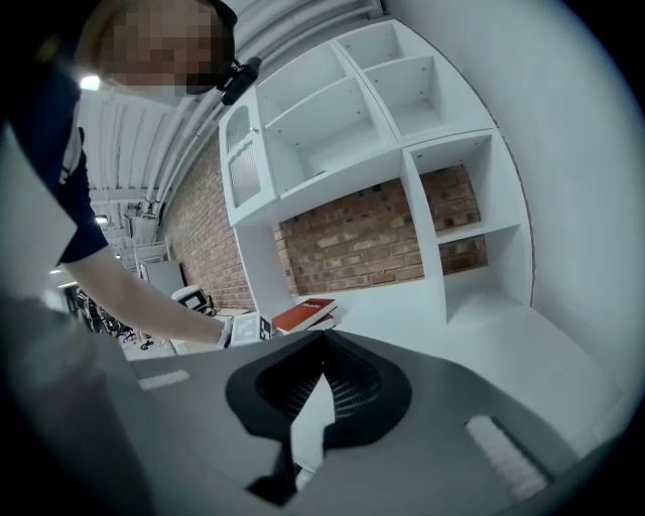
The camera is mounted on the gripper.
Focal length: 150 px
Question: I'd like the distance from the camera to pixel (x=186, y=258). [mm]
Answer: 1676 mm

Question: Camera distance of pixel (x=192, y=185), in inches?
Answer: 54.1 in

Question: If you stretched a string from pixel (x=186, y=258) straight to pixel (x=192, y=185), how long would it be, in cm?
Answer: 97.7 cm

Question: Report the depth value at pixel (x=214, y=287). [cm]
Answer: 140.1 cm

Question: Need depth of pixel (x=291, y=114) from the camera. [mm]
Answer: 441 mm

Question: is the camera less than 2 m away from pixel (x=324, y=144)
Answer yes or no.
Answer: Yes

